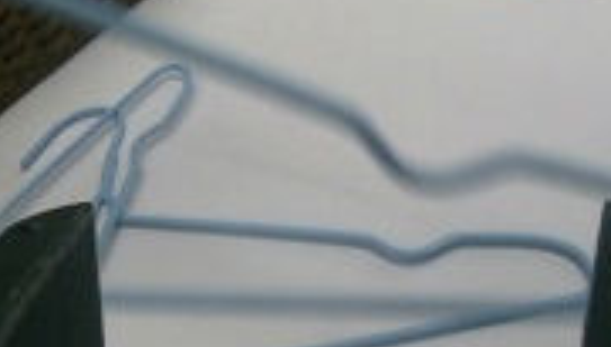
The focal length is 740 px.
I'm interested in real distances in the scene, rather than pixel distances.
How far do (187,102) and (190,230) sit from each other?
10.0 cm

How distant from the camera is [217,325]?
29.0 centimetres

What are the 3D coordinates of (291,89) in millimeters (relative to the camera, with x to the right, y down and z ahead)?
(-8, -44, 395)

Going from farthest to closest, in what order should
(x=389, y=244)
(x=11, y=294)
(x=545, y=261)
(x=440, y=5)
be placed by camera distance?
(x=440, y=5) → (x=389, y=244) → (x=545, y=261) → (x=11, y=294)

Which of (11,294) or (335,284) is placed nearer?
(11,294)

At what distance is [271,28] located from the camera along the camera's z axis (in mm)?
444

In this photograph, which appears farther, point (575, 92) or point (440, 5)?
point (440, 5)

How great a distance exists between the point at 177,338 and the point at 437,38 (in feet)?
0.71

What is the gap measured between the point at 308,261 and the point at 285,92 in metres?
0.12

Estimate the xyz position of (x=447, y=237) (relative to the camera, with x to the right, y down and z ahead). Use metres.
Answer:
(0.056, 0.026, 0.295)

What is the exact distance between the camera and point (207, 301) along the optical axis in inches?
11.80

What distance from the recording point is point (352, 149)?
349mm

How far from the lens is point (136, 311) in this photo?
0.997ft

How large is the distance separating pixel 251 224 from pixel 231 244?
13 mm

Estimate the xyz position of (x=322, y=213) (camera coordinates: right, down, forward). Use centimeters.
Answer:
(0.7, 1.8, 32.2)

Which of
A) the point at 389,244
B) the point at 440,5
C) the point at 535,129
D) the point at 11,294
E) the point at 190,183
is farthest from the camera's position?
the point at 440,5

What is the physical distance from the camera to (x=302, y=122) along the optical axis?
373 mm

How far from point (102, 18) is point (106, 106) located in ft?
0.29

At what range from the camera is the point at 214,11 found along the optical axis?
0.47m

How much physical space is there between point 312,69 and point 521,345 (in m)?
0.20

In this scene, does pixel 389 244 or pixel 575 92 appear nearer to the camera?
pixel 389 244

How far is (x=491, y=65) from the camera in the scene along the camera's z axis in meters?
0.37

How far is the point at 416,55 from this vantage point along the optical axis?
0.39m
